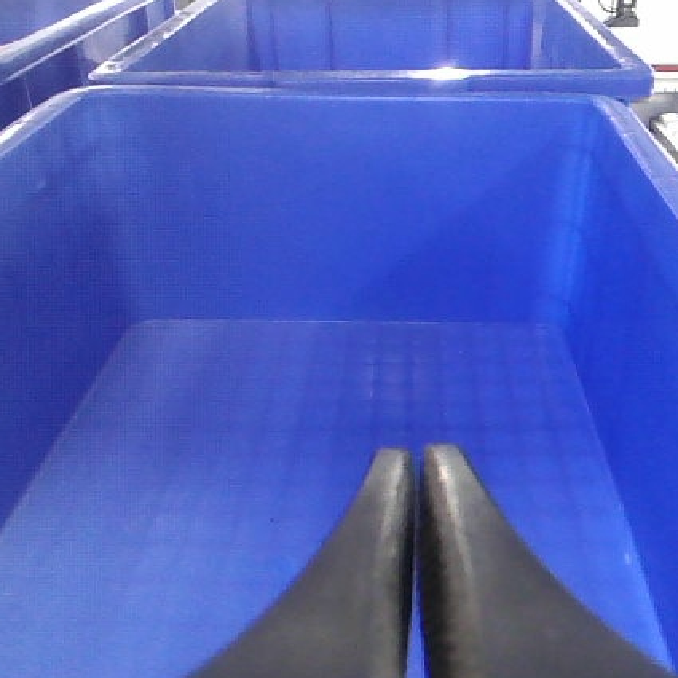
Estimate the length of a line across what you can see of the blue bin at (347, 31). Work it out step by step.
True size ~ 36.2 cm
Endpoints: (159, 27), (616, 38)
Apparent size = sqrt((616 - 159)**2 + (38 - 27)**2) = 457 px
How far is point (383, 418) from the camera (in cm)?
45.2
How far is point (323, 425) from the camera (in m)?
0.447
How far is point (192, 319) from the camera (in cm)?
53.8
